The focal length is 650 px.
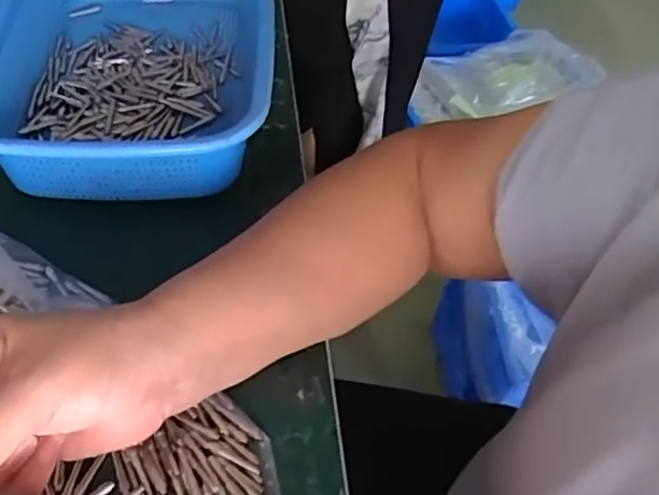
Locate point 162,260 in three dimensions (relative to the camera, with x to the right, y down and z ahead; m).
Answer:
(-0.123, 0.010, 0.464)

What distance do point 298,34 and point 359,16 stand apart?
0.098 meters

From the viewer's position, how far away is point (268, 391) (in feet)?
1.199

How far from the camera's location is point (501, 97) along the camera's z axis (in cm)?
134.4

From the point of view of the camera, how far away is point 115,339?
10.38 inches

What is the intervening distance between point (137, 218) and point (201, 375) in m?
0.179

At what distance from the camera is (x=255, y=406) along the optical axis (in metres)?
0.357

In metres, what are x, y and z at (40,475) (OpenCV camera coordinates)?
(-0.126, 0.099, 0.275)

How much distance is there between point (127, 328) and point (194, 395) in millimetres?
54

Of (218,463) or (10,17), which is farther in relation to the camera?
(10,17)

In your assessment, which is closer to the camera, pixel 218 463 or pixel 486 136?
pixel 218 463

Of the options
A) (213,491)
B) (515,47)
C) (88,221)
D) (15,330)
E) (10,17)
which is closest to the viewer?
(15,330)

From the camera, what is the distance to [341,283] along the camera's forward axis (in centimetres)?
35.9

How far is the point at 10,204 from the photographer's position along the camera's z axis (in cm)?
41.9

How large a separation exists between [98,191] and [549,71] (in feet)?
3.956

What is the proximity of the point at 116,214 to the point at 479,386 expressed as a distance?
681 millimetres

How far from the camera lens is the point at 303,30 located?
2.419 ft

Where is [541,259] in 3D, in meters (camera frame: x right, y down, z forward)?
(0.099, 0.005, 0.329)

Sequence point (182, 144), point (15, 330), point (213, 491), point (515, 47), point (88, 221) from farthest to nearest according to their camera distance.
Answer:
1. point (515, 47)
2. point (88, 221)
3. point (182, 144)
4. point (213, 491)
5. point (15, 330)

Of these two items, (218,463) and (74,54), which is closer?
(218,463)

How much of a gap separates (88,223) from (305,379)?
193 millimetres

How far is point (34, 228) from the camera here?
0.430 meters

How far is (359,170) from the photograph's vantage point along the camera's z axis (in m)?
0.378
